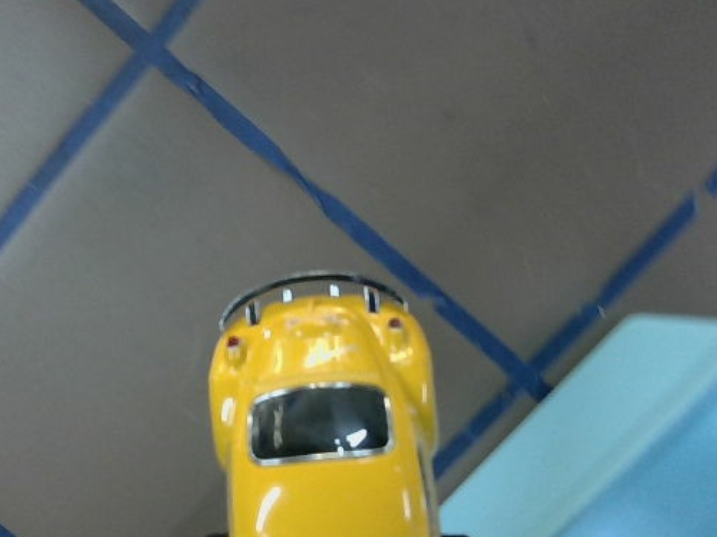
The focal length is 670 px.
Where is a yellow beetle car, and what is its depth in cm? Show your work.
Position in the image: (324, 419)
Edges: (227, 484), (432, 471)
Apparent size = √((432 − 227)² + (484 − 471)²) = 205 px
True size ≈ 4.1 cm
Depth = focal length × true size / apparent size = 670 × 4.1 / 205 = 13.4 cm
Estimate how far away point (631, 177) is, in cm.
30.7
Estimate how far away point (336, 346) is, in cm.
13.8
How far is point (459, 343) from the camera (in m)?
0.323
